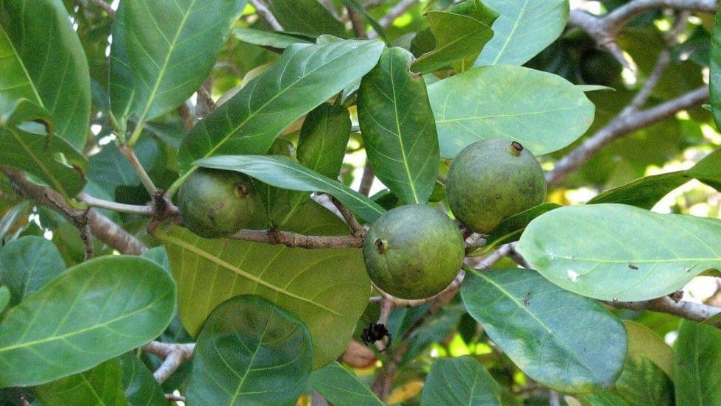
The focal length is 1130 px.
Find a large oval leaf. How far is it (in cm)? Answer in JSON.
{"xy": [274, 278], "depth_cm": 75.0}
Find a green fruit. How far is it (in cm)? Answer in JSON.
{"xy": [494, 183], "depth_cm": 65.3}
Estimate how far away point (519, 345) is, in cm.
62.8
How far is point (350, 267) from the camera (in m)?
0.75
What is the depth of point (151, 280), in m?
0.63
